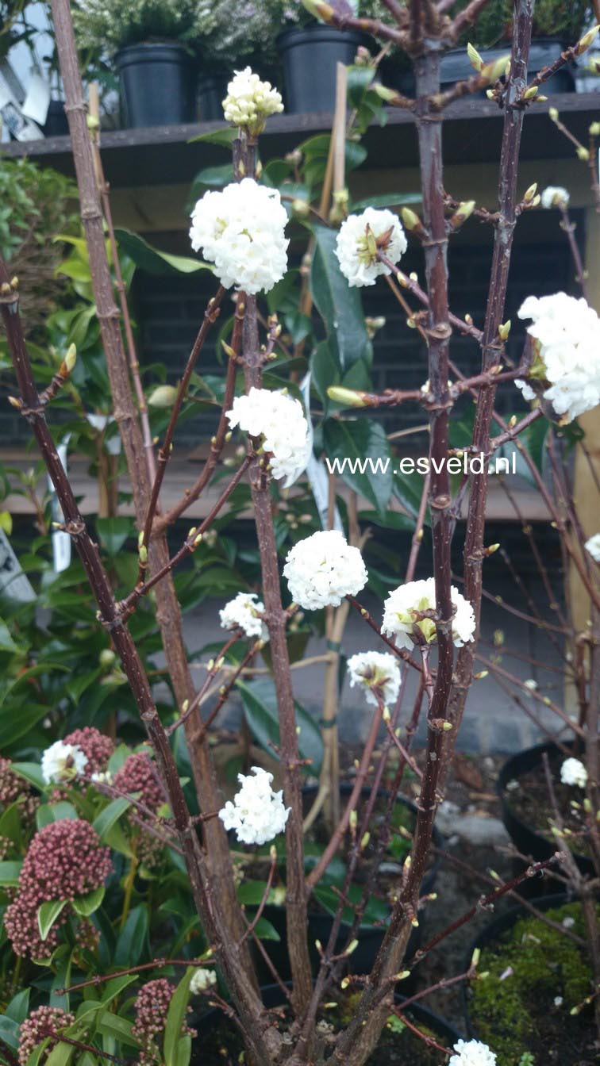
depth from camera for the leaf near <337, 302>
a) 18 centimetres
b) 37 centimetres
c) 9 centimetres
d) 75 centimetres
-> d
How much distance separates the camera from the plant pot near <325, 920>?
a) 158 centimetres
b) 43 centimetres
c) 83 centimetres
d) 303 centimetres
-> c
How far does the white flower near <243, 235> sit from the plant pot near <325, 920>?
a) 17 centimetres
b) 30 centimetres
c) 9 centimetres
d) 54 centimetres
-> d
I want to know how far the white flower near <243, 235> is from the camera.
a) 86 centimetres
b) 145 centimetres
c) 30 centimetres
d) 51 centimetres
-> d
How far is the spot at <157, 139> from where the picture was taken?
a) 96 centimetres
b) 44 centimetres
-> a
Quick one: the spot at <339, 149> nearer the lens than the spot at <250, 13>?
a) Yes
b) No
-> a
